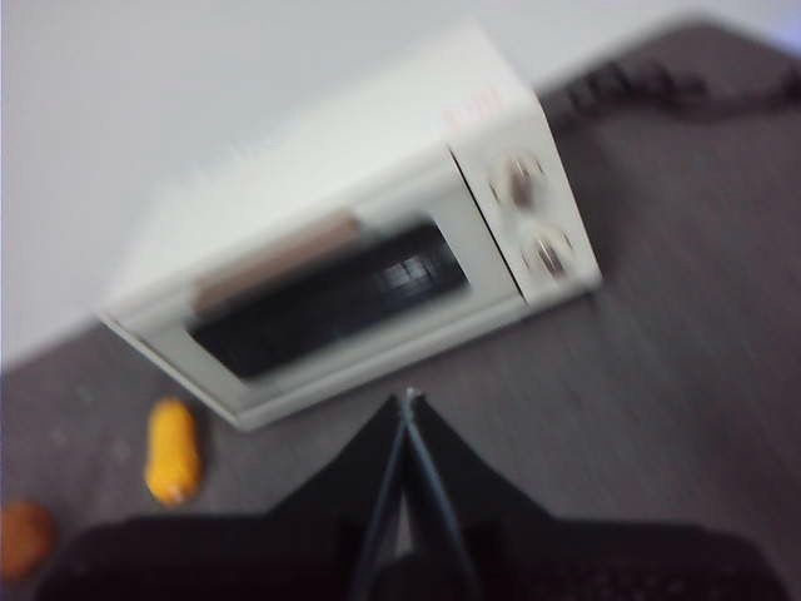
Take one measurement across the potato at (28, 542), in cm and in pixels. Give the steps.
True span ≈ 7.1 cm
Edge pixels: (28, 501), (28, 574)
Apparent span = 574 - 501 = 73 px
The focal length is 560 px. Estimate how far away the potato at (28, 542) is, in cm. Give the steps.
Distance = focal length · true span / apparent span = 560 · 7.1 / 73 = 54.5 cm
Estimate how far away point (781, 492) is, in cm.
32.7
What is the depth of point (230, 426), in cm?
58.8
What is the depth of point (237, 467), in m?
0.542
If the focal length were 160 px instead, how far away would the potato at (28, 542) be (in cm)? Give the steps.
Distance = focal length · true span / apparent span = 160 · 7.1 / 73 = 15.6 cm
